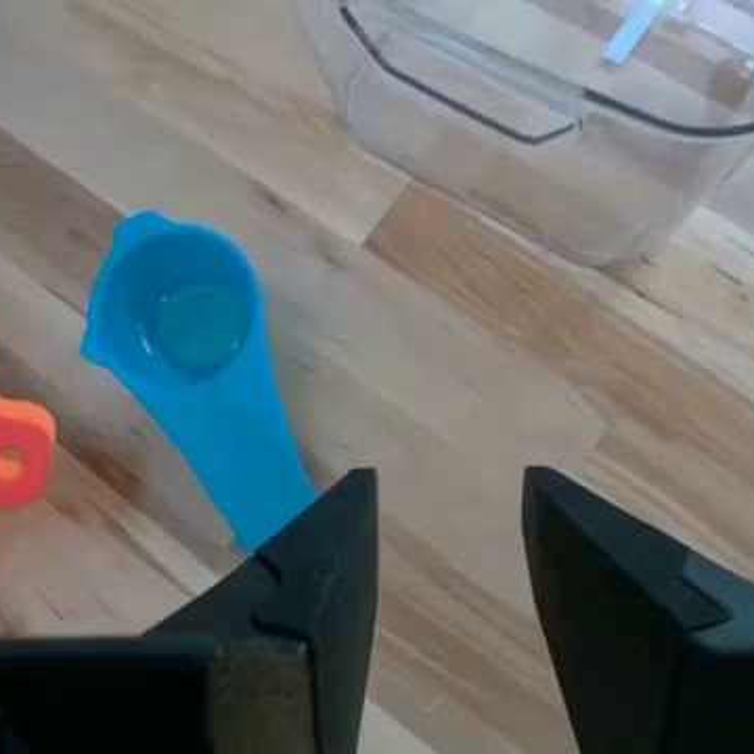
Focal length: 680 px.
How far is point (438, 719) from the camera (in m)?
0.227
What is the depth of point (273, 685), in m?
0.046
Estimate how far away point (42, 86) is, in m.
0.305
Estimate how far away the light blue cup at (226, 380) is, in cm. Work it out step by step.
Actual span ≈ 11.0 cm
Edge pixels: (113, 245), (310, 481)
Span in the image = √((310 − 113)² + (481 − 245)²) = 307 px
Depth = focal length × actual span ÷ span in the image = 680 × 11.0 ÷ 307 = 24.4 cm
